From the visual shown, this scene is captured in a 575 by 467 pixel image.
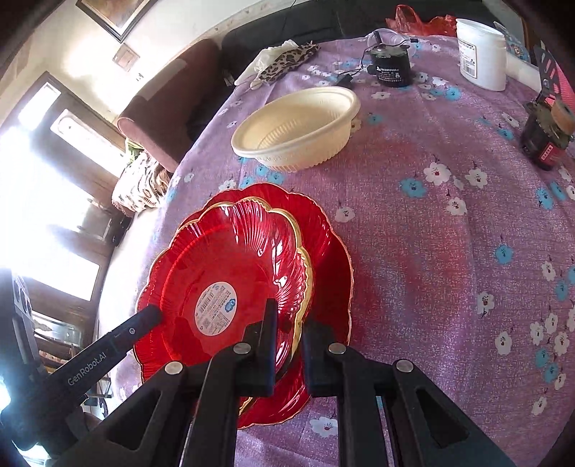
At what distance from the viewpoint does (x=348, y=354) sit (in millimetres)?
73

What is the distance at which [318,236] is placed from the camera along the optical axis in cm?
13.7

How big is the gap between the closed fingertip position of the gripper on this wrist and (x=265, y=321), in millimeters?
35

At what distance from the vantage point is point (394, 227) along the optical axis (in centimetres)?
16.4

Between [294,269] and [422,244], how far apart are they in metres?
0.109

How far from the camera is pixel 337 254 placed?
5.04 inches

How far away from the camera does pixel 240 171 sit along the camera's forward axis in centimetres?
27.8

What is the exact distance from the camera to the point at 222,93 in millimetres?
1126

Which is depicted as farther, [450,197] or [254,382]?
[450,197]

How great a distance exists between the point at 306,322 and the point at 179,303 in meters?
0.125

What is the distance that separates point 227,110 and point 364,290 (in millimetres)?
432

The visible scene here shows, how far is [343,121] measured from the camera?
0.160 metres

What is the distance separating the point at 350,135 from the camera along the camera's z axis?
8.63 inches

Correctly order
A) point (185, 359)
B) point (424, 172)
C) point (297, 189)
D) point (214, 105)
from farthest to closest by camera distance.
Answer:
point (214, 105), point (297, 189), point (424, 172), point (185, 359)

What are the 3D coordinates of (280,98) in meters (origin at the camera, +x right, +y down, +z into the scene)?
(-0.004, -0.196, 0.243)

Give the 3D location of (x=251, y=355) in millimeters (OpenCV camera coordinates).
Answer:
(-12, 40, 74)

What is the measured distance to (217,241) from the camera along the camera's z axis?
0.573ft

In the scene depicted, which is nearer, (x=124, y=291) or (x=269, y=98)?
(x=269, y=98)

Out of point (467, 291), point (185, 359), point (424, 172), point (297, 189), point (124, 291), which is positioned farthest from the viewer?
point (124, 291)

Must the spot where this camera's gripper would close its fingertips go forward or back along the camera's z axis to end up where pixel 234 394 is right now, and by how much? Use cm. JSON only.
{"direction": "back", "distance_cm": 7.3}

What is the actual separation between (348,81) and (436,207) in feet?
0.781

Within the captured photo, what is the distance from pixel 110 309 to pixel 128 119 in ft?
6.655

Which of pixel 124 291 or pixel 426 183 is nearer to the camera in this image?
pixel 426 183

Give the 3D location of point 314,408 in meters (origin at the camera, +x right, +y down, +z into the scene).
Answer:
(0.024, 0.124, 0.136)

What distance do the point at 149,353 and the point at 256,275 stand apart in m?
0.110

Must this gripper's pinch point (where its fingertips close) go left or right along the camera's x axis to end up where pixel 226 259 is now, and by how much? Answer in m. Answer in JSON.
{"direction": "left", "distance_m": 0.046}

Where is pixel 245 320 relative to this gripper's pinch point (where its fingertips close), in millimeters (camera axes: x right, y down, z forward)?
(-26, 12, 10)
